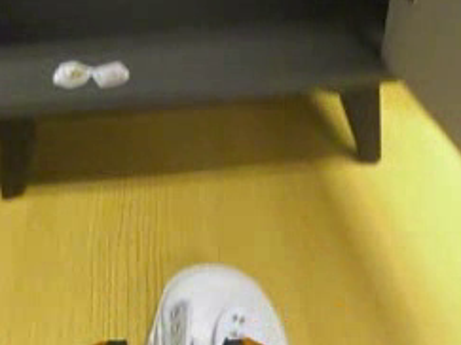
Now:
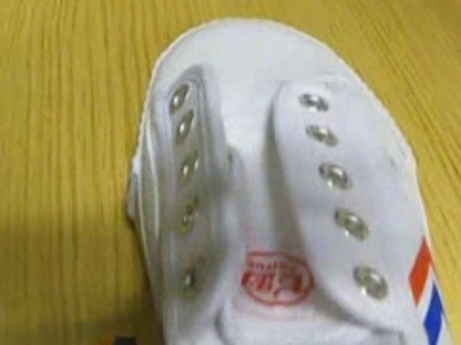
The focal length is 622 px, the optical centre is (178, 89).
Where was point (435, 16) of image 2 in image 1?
[338, 256]
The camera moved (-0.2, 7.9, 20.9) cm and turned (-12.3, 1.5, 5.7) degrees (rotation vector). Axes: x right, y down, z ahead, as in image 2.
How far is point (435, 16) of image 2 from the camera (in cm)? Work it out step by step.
Same point in image 1: (338, 256)
Lens distortion: too large to triangulate
Depth ≈ 29.1 cm
